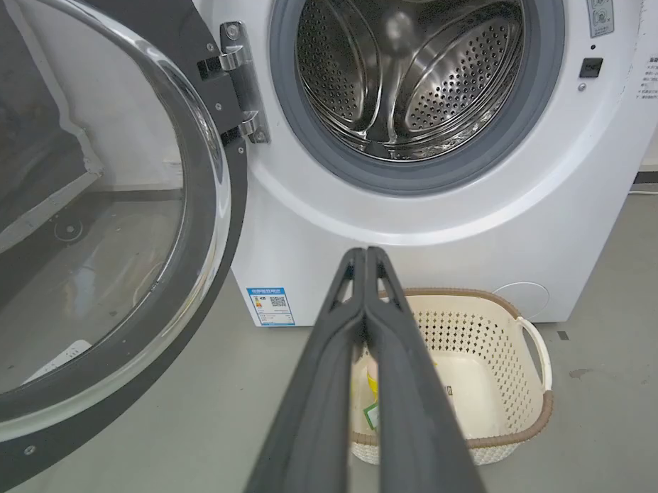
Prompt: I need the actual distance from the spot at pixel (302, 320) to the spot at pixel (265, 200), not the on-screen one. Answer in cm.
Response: 27.4 cm.

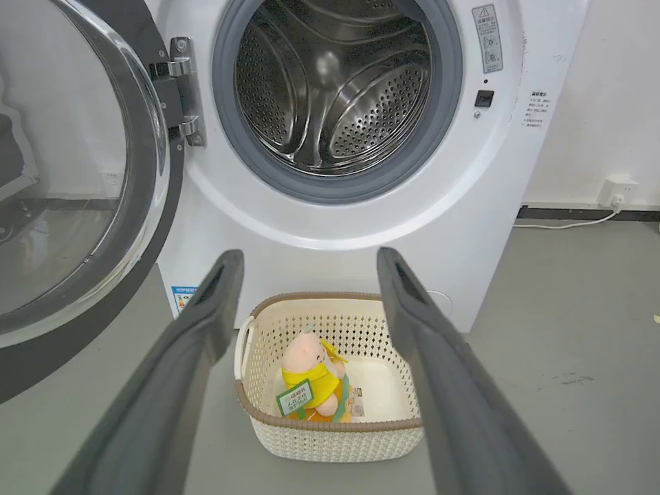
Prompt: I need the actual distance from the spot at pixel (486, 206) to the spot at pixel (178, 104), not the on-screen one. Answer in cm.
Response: 47.4 cm.

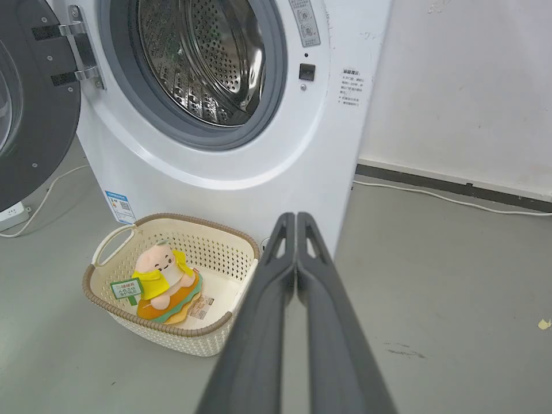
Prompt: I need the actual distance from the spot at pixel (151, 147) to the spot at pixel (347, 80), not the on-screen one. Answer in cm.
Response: 43.0 cm.

